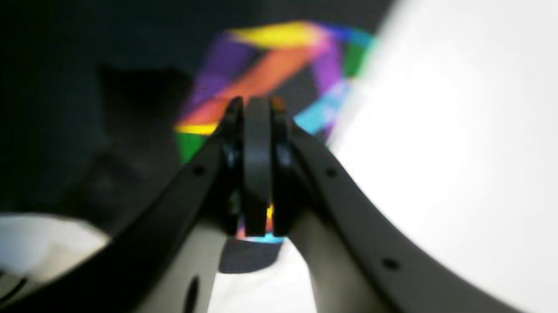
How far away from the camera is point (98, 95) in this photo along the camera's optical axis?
0.175 metres

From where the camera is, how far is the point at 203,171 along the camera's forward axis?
8.4cm

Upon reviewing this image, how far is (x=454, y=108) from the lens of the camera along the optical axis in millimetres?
218

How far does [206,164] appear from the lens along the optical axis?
0.085 m

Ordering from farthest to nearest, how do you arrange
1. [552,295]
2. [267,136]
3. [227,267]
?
[552,295], [227,267], [267,136]

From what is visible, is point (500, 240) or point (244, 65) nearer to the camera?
point (244, 65)

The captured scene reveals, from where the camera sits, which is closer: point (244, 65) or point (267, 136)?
point (267, 136)

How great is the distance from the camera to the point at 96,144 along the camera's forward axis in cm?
18.4

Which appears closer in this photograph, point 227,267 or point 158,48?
point 158,48

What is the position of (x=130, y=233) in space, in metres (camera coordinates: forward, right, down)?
(0.062, -0.030, 0.015)

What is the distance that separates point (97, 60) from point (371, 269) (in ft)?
0.578

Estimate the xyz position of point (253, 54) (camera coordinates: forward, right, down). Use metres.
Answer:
(0.182, -0.015, -0.059)

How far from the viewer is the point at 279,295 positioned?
24.8cm

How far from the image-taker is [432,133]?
0.222 meters

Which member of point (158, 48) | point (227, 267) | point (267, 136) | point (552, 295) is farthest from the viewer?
point (552, 295)

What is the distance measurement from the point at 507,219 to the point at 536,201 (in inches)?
1.04

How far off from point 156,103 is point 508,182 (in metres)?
0.258

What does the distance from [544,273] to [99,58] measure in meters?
0.384

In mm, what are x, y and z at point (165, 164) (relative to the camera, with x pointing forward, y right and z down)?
(196, -71, 5)

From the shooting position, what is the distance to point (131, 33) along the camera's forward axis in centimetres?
16.7

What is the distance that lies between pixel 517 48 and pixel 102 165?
27.3cm

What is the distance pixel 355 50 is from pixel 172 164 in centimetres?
13.2

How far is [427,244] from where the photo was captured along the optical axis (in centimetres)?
25.5
